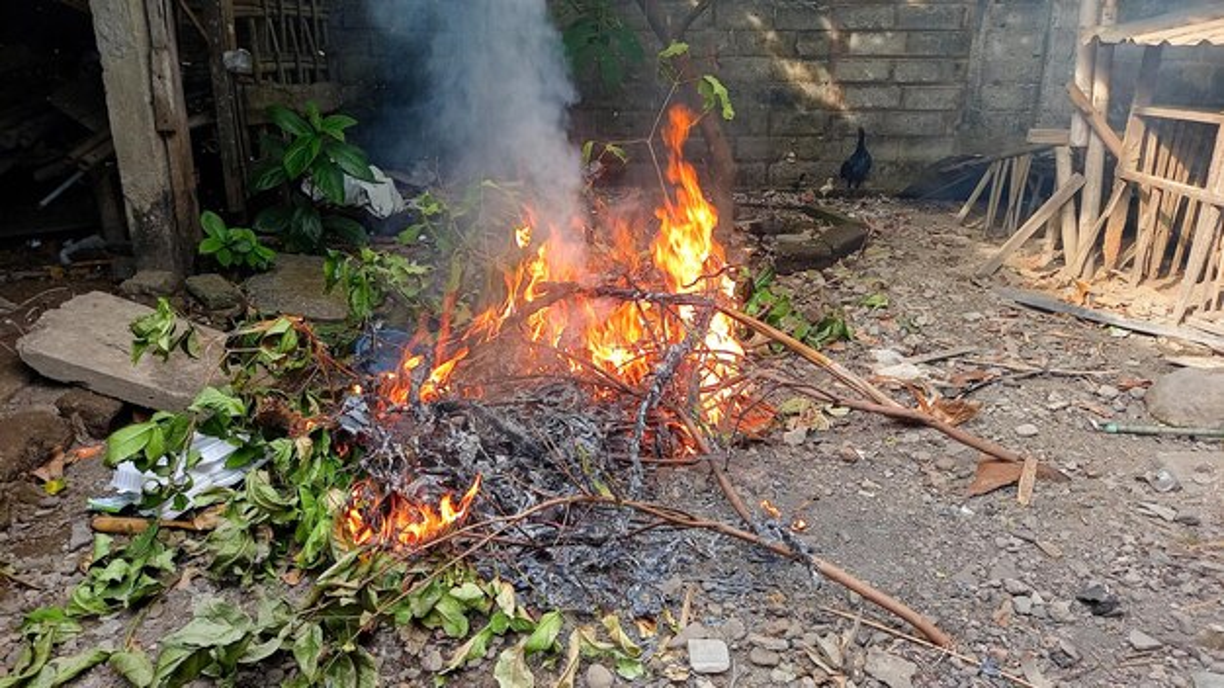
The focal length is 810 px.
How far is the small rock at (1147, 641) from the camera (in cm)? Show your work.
Edge pixels: (1130, 631), (1162, 647)
Physical size ≈ 13.3 cm
Apparent size = √((1162 − 1130)² + (647 − 631)²) = 36 px
Depth = focal length × physical size ÷ apparent size = 810 × 13.3 ÷ 36 = 299.2 cm
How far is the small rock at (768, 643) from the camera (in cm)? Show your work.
Edge pixels: (747, 639), (789, 647)
Physical size ≈ 15.7 cm
Apparent size = √((789 − 747)² + (647 − 639)²) = 43 px
Depth = focal length × physical size ÷ apparent size = 810 × 15.7 ÷ 43 = 295.7 cm
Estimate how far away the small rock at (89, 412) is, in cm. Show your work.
Edge pixels: (61, 394), (113, 427)
Physical size ≈ 33.8 cm
Apparent size = √((113 − 61)² + (427 − 394)²) = 62 px
Depth = focal length × physical size ÷ apparent size = 810 × 33.8 ÷ 62 = 441.6 cm
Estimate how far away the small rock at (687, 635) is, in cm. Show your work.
Edge pixels: (669, 643), (708, 629)
Physical size ≈ 15.8 cm
Apparent size = √((708 − 669)² + (643 − 629)²) = 41 px
Depth = focal length × physical size ÷ apparent size = 810 × 15.8 ÷ 41 = 312.1 cm
